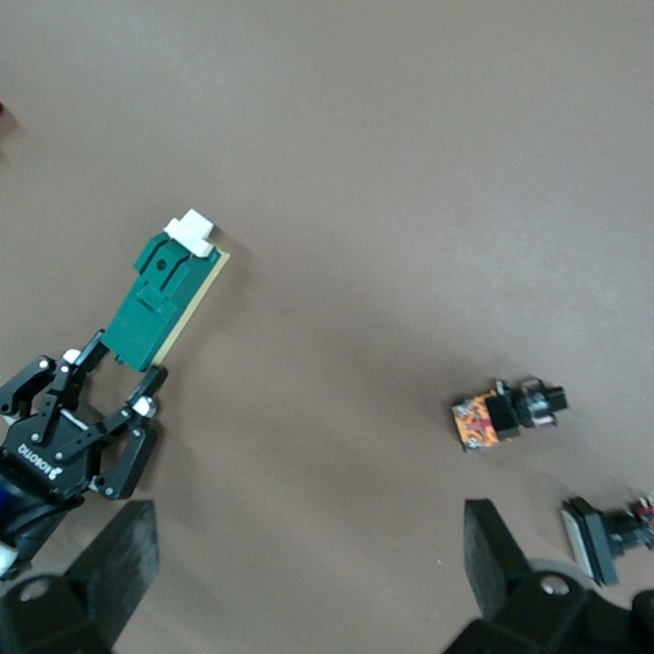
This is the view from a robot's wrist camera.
- What forward distance along the gripper's axis separates the fingertips from the load switch at (168,293)? In centimeters, please. Tell me briefly.
- 24.3 cm ahead.
- Please state the horizontal and vertical adjustment that aligns the gripper's axis with the load switch at (168,293). In centimeters, please. Reply in plain English.
- 11.8 cm to the left and 5.9 cm up, then it's aligned.
